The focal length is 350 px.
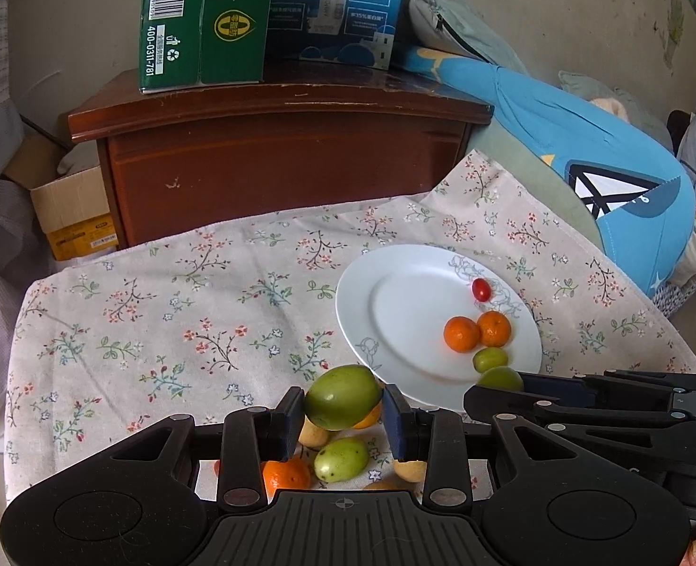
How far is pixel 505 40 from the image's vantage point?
2.458 ft

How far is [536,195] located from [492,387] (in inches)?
12.65

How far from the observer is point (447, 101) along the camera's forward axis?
37.8 centimetres

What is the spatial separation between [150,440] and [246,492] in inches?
1.50

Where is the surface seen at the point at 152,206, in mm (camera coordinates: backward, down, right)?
(-324, -83, -204)

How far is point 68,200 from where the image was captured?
0.361 metres

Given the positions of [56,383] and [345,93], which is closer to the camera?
[56,383]

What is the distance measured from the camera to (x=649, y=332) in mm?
280

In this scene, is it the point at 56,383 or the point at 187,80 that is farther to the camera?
the point at 187,80

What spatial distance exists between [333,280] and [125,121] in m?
0.255

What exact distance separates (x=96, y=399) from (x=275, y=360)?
152 mm

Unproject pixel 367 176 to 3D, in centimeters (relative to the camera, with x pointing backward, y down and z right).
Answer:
(-43.0, -13.4, 2.5)

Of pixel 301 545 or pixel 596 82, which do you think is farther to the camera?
pixel 596 82

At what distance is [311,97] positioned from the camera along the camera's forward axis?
1.022 feet

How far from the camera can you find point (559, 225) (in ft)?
1.157

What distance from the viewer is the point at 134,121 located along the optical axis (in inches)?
9.77

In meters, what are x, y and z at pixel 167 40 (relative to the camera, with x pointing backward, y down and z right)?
(-0.221, -0.213, -0.153)

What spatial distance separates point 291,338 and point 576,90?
108.7cm

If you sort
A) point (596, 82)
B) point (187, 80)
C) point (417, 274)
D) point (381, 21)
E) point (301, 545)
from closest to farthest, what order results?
1. point (301, 545)
2. point (187, 80)
3. point (417, 274)
4. point (381, 21)
5. point (596, 82)

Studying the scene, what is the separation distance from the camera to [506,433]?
83mm

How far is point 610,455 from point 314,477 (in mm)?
179

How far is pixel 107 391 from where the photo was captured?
21.9cm

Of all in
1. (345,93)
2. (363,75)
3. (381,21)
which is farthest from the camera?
(381,21)
